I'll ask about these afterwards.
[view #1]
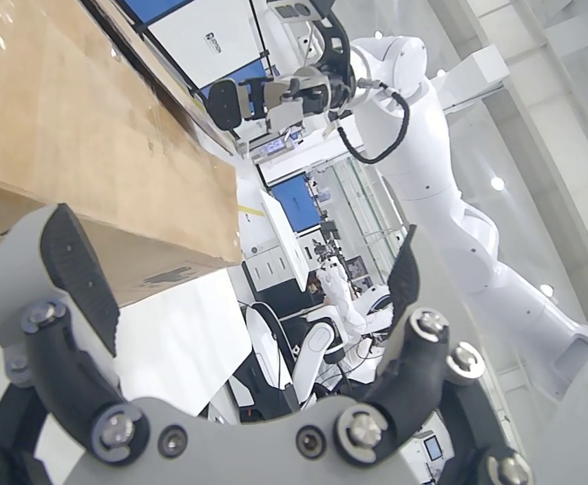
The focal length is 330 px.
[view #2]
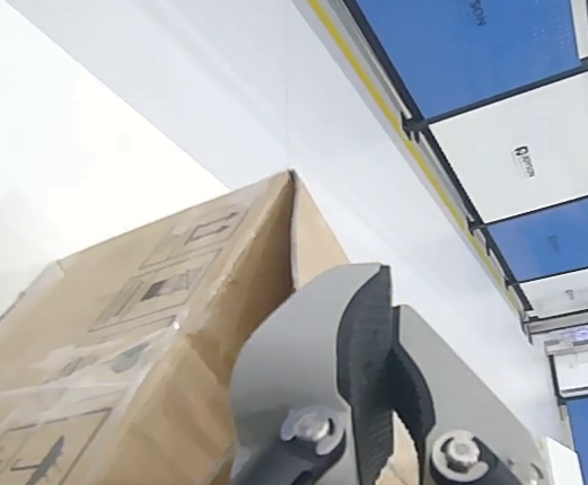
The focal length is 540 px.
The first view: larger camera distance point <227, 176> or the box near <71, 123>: Point <227, 176>
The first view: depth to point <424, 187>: 488 millimeters
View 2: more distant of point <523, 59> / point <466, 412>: Point <523, 59>
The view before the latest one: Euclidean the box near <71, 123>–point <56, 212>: 74 millimeters
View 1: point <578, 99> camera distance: 4857 millimeters
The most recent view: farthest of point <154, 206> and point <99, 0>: Point <99, 0>
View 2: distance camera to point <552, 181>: 3671 millimeters
